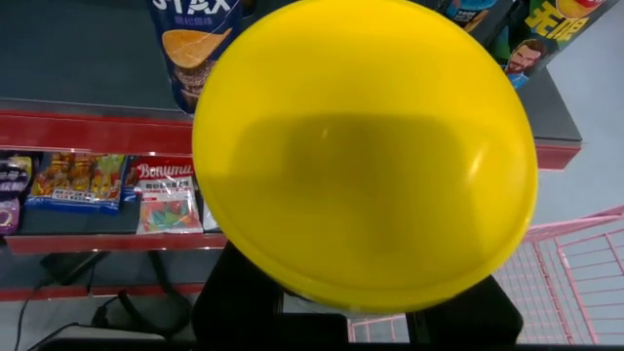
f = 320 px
Checking: how far is the surface at (218, 16) from my camera right now?
a. 223 millimetres
b. 115 millimetres
c. 832 millimetres
d. 431 millimetres
Answer: a
I'm wondering how far the surface at (67, 286) is from the surface at (92, 68).
a. 449 millimetres
b. 3663 millimetres
c. 1820 millimetres
d. 904 millimetres
Answer: d
The surface at (67, 286) and the surface at (92, 68): which is further from the camera?
a. the surface at (92, 68)
b. the surface at (67, 286)
Answer: b
Depth to the surface at (44, 333), please.
a. 524 millimetres
b. 943 millimetres
Answer: b
What distance separates the surface at (75, 285) from the camera?
a. 956 millimetres
b. 613 millimetres
c. 393 millimetres
d. 252 millimetres
Answer: a
